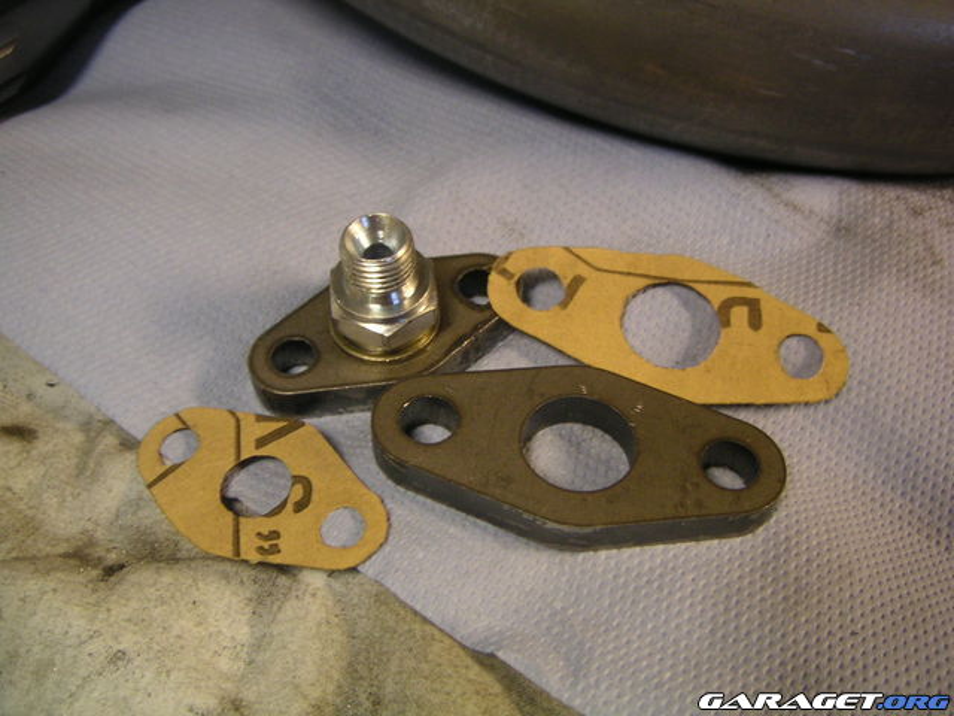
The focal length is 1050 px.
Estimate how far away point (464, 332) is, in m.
0.196
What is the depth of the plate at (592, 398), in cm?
18.5
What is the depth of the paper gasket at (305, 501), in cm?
18.4
